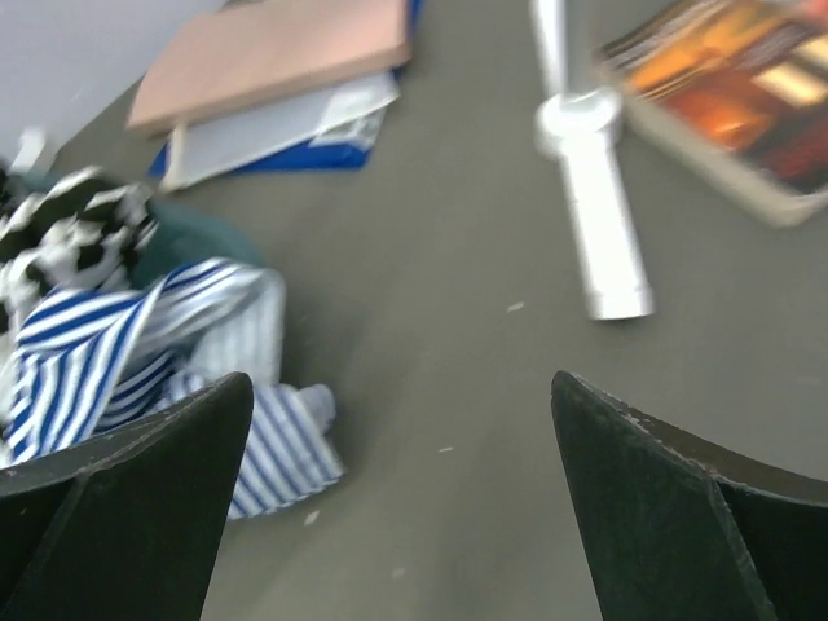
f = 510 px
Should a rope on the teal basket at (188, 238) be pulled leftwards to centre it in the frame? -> no
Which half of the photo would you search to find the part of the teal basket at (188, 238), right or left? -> left
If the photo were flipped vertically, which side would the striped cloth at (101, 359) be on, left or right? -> left
